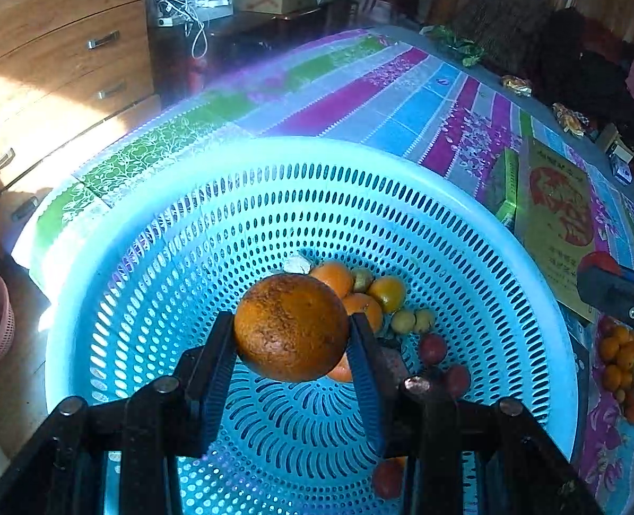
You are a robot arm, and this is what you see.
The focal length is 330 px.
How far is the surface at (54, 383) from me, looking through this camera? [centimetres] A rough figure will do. 11 centimetres.
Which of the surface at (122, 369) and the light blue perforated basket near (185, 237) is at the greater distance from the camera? The light blue perforated basket near (185, 237).
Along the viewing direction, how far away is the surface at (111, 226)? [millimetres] 170 millimetres.
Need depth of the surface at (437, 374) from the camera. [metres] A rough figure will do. 0.26 metres.
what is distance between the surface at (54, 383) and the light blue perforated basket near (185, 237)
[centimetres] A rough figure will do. 15 centimetres.
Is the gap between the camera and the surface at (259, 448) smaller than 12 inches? Yes.
